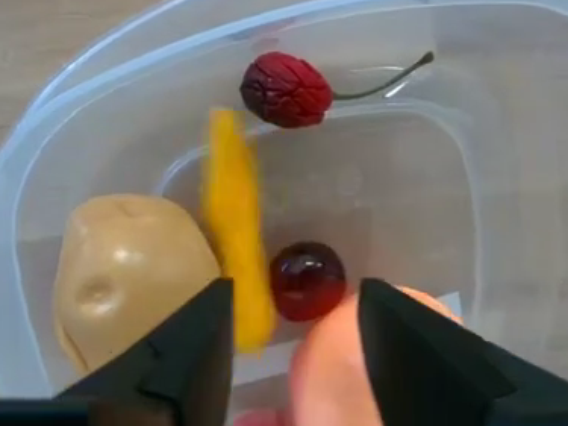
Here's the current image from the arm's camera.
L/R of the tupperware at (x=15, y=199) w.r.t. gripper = left
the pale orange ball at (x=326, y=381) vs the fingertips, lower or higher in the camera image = lower
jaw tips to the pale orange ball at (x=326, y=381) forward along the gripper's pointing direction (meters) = 0.009
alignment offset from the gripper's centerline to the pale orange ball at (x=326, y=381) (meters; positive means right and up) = (0.007, -0.028)
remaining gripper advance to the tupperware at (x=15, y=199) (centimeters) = 3.9
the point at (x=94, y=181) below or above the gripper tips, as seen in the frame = above
